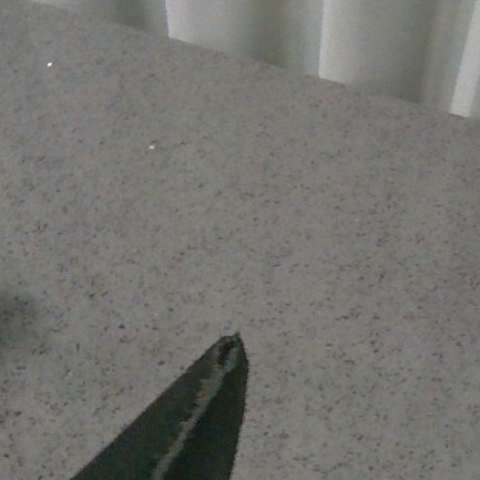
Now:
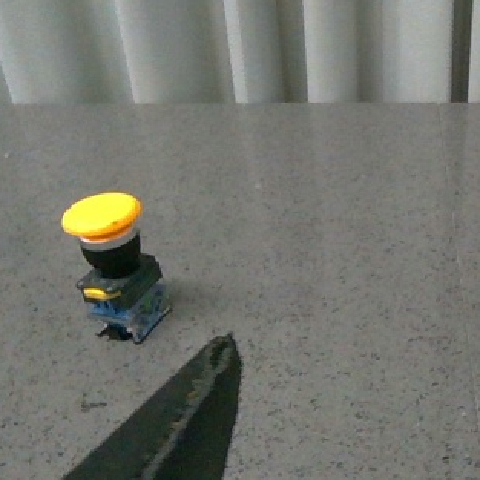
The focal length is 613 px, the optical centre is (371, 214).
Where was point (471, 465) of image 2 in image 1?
out of view
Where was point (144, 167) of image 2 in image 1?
[329, 230]
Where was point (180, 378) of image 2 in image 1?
on the gripper
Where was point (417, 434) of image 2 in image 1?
out of view
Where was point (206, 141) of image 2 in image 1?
[413, 194]
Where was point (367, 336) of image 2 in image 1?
out of view
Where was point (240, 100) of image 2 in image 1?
[456, 109]
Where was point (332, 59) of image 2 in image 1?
out of view
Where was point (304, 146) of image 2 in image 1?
out of view
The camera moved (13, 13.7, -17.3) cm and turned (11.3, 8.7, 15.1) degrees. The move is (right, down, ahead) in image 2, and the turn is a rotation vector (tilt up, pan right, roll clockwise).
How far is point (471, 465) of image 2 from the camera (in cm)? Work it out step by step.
Same point in image 1: out of view, so can't triangulate
Depth by eye: about 26.9 cm
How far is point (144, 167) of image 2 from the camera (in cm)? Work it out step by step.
Same point in image 1: (329, 230)
Lens distortion: small
Corrected for the turn = (329, 230) rotated by (-11.3, -8.7, -15.1) degrees = (254, 377)
Disparity in y = 377 - 167 = 210 px
Pixels from centre = 377 - 214 = 163 px
Depth = (focal length * move down - pixels from centre * move ahead) / disparity = (613 * 13.7 - 163 * (-17.3)) / 210 = (8398.1 - (-2819.9)) / 210 = 11218 / 210 = 53.4 cm
